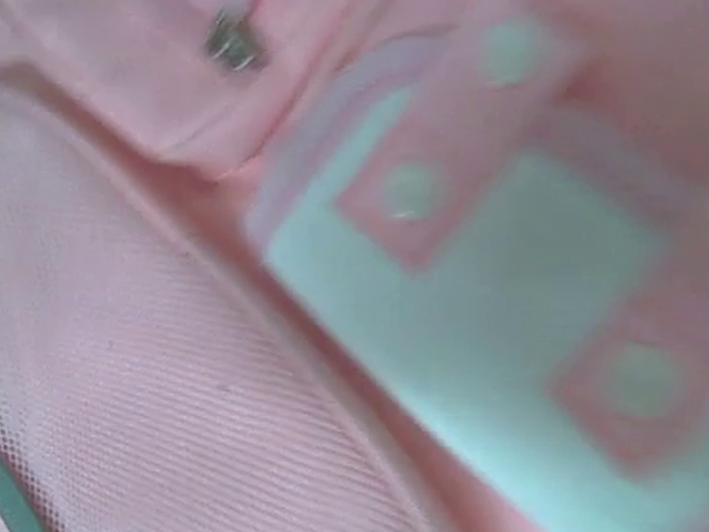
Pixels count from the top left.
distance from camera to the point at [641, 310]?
5in.
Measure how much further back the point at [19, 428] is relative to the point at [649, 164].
2in.
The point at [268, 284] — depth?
7in.
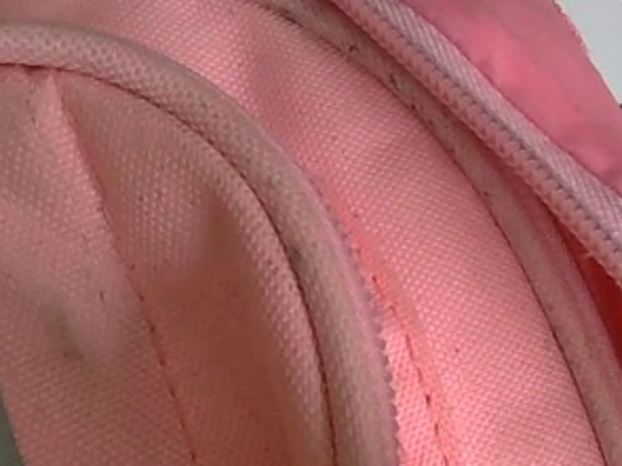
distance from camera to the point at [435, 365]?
4in.
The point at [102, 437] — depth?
3in.
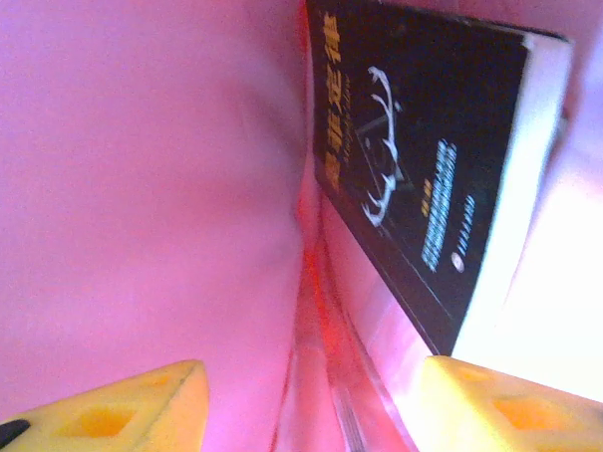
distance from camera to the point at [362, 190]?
9in.
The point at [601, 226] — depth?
5in.
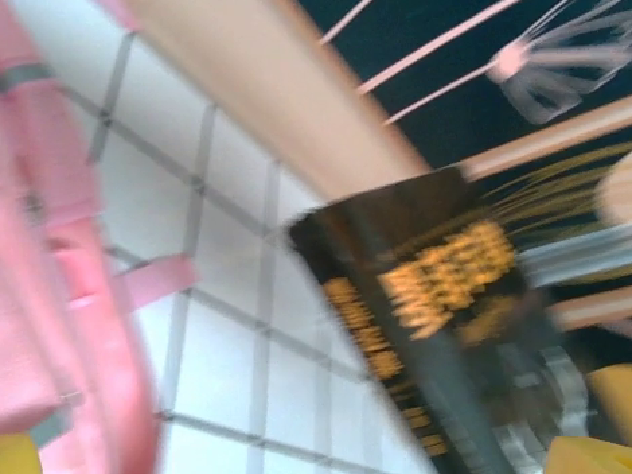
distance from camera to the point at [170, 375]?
15in.
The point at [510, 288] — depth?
10in.
